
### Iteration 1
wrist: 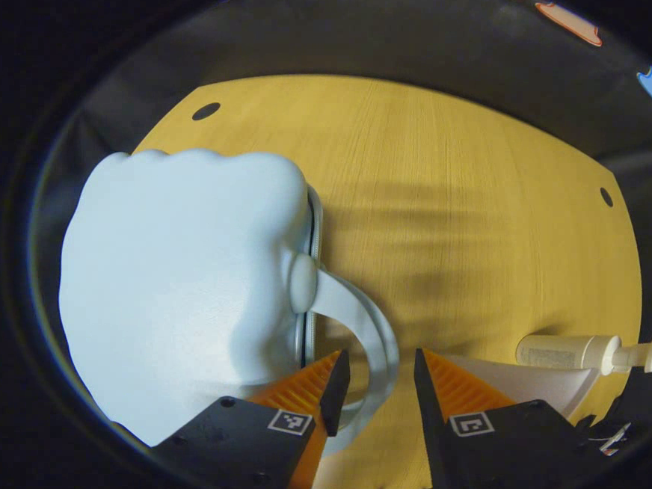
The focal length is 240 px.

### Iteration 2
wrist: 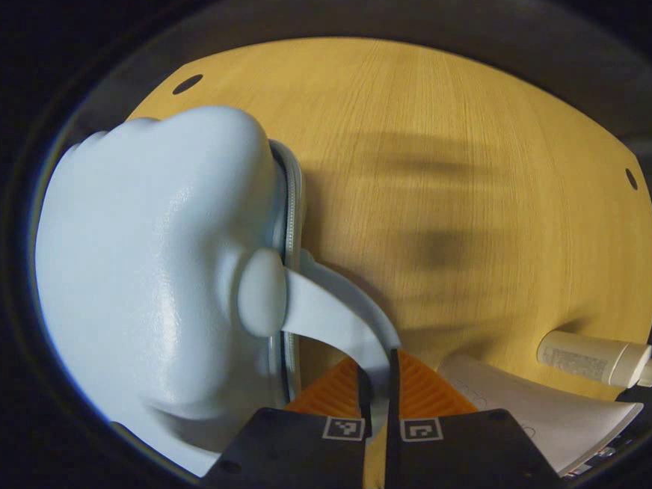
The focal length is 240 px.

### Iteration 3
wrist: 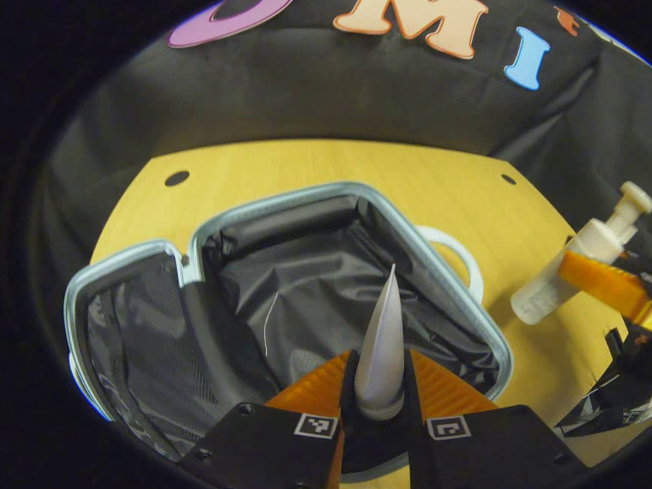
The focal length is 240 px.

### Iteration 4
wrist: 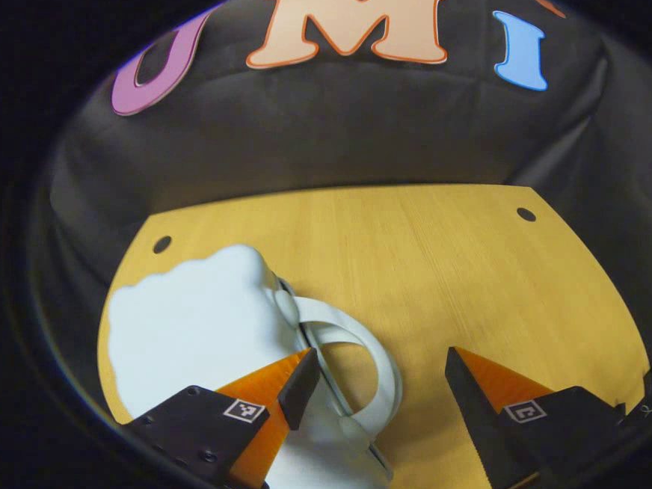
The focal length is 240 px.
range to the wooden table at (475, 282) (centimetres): 28.8
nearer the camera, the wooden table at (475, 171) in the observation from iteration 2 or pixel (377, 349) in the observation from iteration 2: pixel (377, 349) in the observation from iteration 2
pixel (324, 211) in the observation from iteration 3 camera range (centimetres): 29.0
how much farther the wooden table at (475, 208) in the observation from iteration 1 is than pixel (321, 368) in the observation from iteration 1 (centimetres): 12.9
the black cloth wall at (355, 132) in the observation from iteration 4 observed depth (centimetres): 39.3
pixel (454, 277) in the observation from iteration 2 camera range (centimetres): 17.1
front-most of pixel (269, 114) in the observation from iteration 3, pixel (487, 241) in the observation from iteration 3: pixel (487, 241) in the observation from iteration 3
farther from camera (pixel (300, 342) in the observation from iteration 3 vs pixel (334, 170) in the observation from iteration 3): pixel (334, 170) in the observation from iteration 3
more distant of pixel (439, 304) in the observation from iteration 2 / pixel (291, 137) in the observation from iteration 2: pixel (291, 137) in the observation from iteration 2
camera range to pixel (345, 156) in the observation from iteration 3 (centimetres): 48.2
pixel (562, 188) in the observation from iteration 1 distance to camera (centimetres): 23.7
